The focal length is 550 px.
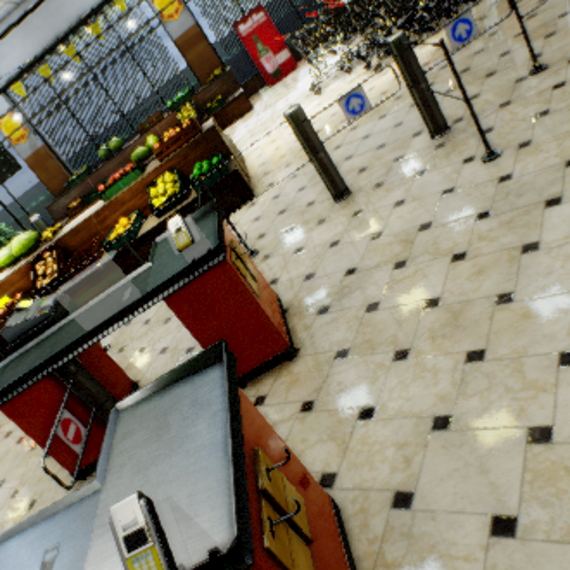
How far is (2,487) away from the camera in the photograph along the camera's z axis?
4.72 meters

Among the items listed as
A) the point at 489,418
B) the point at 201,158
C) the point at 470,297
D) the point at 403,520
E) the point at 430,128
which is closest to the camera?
the point at 403,520

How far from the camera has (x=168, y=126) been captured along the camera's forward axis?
14.0m

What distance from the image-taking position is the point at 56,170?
585 inches

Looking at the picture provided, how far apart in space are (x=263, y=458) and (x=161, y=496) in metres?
0.37

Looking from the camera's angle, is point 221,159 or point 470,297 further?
point 221,159

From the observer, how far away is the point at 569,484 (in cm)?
215

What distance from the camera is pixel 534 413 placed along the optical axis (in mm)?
2488

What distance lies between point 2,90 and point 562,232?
6.42 m

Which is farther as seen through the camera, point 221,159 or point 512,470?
point 221,159

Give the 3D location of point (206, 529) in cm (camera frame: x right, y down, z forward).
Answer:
(-24, 72, 156)

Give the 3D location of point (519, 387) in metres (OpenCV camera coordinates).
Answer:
(1.05, 0.49, 2.65)

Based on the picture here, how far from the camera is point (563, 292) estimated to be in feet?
9.85

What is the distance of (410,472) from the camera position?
8.40 ft

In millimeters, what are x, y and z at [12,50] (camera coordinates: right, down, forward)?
(-6964, -5893, 13813)

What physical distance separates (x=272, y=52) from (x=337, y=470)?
13100 millimetres

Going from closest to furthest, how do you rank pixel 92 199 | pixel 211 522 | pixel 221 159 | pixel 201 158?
pixel 211 522
pixel 221 159
pixel 201 158
pixel 92 199

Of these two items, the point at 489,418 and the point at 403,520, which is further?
the point at 489,418

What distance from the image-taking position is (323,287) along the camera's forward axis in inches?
175

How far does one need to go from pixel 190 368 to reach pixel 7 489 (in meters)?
3.45

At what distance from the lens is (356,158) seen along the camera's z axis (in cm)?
644

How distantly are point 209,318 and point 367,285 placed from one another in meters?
1.21

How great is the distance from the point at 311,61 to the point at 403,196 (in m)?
6.44
